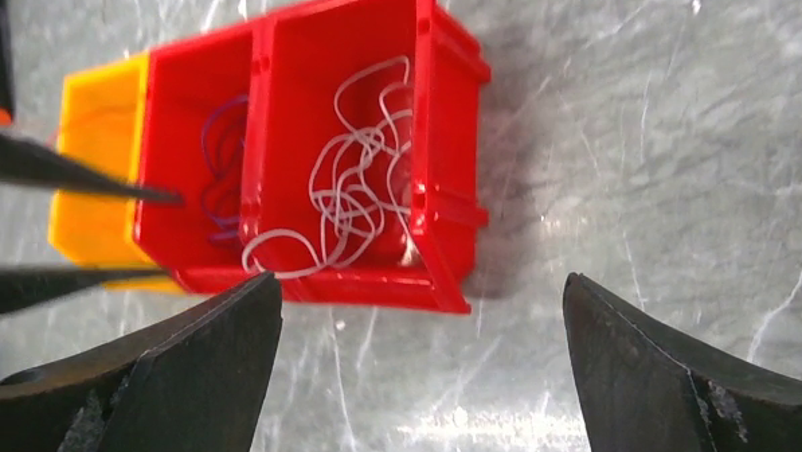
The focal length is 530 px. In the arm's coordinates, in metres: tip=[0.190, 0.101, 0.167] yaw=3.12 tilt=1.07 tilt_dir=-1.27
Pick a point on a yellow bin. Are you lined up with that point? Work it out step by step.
Yellow bin: pixel (90, 228)
Spot straight below the gripper: (584, 280)
Gap right in the image ~ -0.406 m
Gap up in the image ~ 0.042 m
Image right, in the arm's axes = (cos(yaw), sin(yaw)) = (cos(3.12), sin(3.12)) = (-1.000, 0.022)
Image up, in the arm's axes = (-sin(yaw), cos(yaw)) = (-0.022, -1.000)
Move = gap right * image right + gap up * image up = -0.406 * (-1.000, 0.022) + 0.042 * (-0.022, -1.000) = (0.405, -0.051) m
Target = tip + move = (0.190, 0.101) + (0.405, -0.051) = (0.595, 0.050) m
Length of the move = sqrt(0.405**2 + (-0.051)**2) = 0.408 m
Lined up (within 0.02 m)? 0.408 >= 0.02, so no
